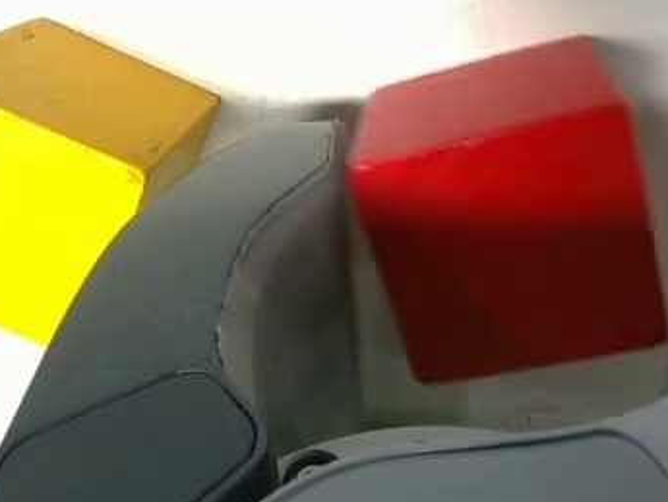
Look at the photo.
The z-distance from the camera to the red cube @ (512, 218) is 0.107 m.
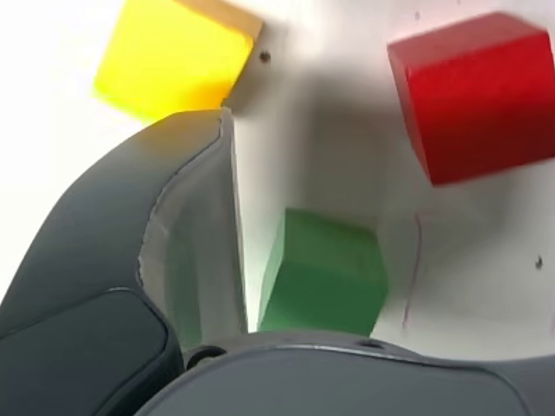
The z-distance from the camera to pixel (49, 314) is 0.071 m.
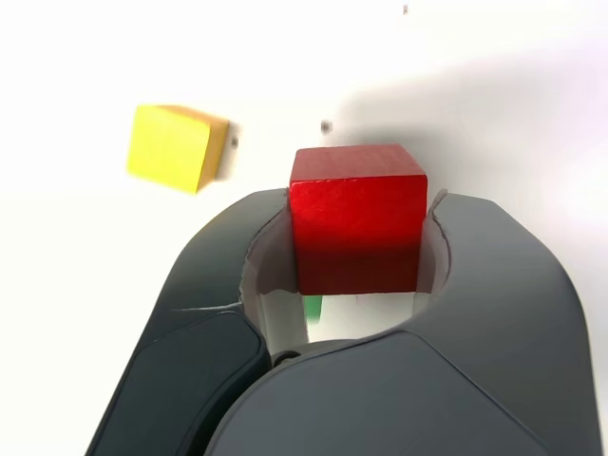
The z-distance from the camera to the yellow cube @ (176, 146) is 0.194 m.
